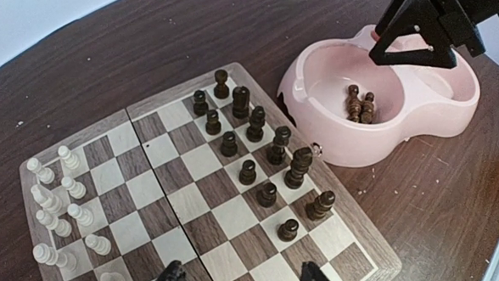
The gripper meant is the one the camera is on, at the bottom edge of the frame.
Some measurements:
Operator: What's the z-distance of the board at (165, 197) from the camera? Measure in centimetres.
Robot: 24.2 cm
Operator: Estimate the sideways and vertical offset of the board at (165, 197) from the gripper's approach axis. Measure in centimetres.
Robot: left 6.8 cm / down 7.0 cm
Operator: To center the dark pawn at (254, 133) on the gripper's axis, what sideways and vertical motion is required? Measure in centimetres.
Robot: right 1.0 cm / down 3.0 cm
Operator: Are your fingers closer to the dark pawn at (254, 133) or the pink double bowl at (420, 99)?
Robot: the dark pawn
